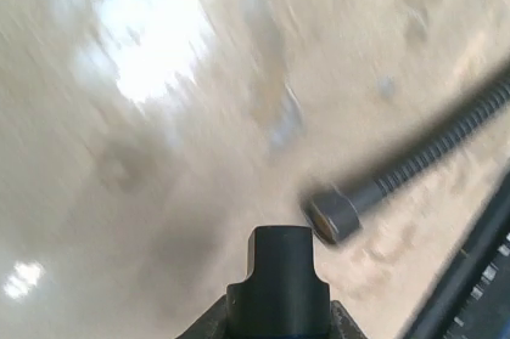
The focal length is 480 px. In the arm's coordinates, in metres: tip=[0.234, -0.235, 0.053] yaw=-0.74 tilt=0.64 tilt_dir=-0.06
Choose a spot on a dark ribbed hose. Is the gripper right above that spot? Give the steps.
Dark ribbed hose: at (334, 212)
Spot straight below the gripper: (227, 248)
Offset right in the image: about 0.036 m
Offset up in the image: about 0.014 m
Image right, in the arm's axes = (cos(yaw), sin(yaw)) = (cos(-0.74), sin(-0.74)) = (0.738, -0.674)
Image up, in the arm's axes = (-sin(yaw), cos(yaw)) = (0.674, 0.738)
Move = offset right * image right + offset up * image up = 0.036 * (0.738, -0.674) + 0.014 * (0.674, 0.738) = (0.036, -0.014) m
New position = tip + move = (0.234, -0.235) + (0.036, -0.014) = (0.270, -0.249) m
Length of the move = sqrt(0.036^2 + (-0.014)^2) = 0.039 m
Lined up (within 0.02 m)? 0.039 >= 0.02, so no
